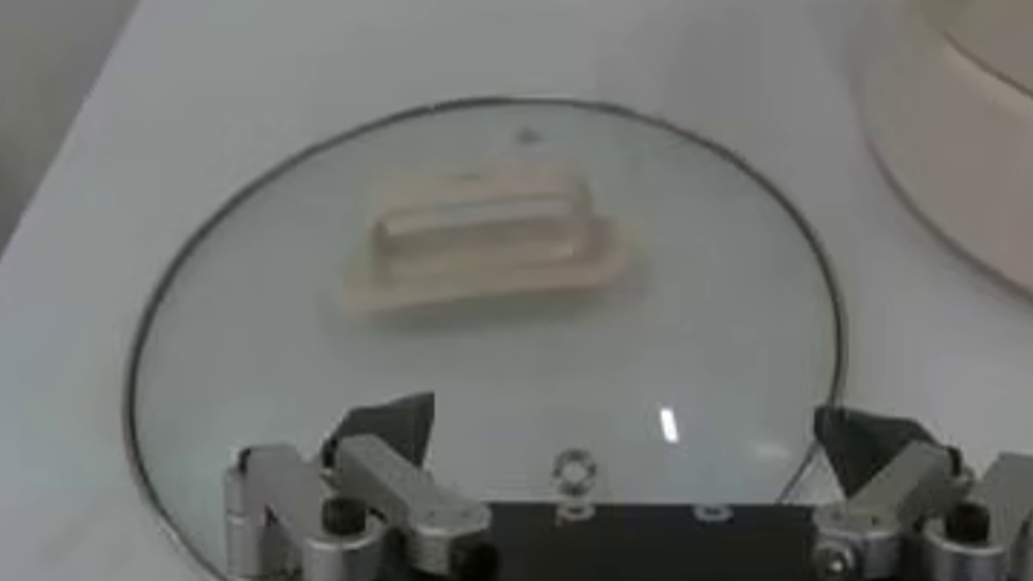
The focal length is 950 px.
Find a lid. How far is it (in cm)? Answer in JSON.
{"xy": [530, 257], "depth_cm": 35.9}
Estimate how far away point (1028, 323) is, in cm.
36.5
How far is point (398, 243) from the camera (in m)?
0.35
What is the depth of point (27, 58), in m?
0.66
